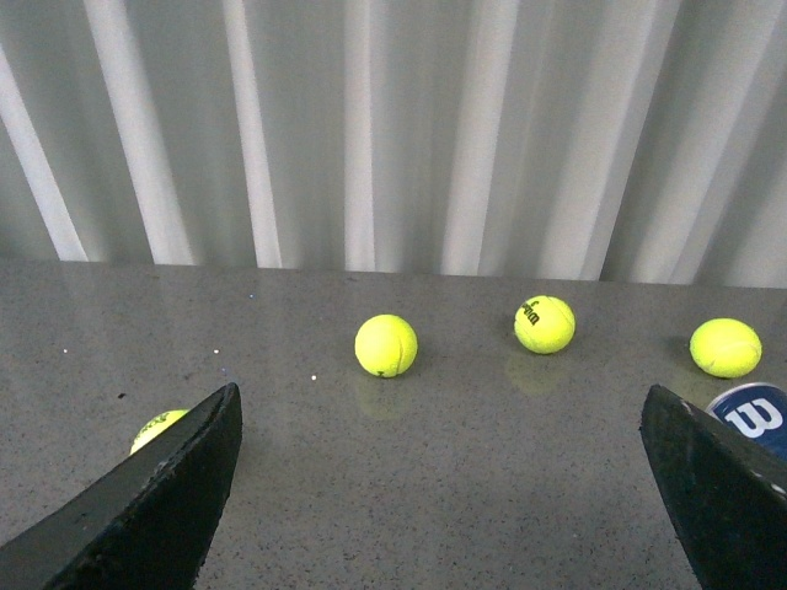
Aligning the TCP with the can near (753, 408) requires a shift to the right.
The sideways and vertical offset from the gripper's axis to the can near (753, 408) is 234 mm right and 156 mm down.
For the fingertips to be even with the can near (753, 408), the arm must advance 170 mm.
